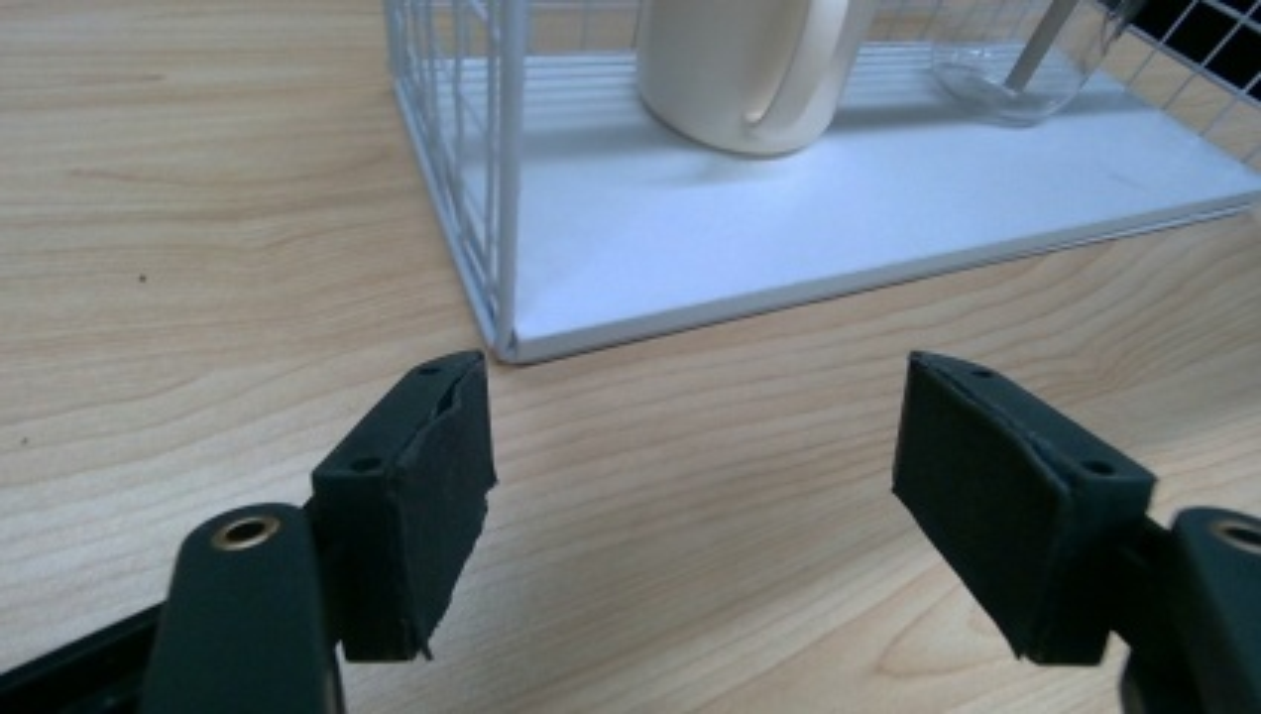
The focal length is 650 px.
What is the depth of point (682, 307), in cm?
19.8
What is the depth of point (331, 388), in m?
0.17
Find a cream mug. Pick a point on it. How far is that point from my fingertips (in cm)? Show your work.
Where the fingertips would meet: at (689, 394), depth ≈ 11.2 cm
Cream mug: at (747, 60), depth ≈ 21.6 cm
Forward = object depth − fingertip depth = 21.6 − 11.2 = 10.4 cm
Right of the fingertips ≈ 3.0 cm
Down from the fingertips ≈ -10.6 cm
Straight-line distance = √(forward² + right² + down²) = √(10.4² + 3.0² + (-10.6)²) = 15.1 cm
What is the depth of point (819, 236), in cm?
22.9
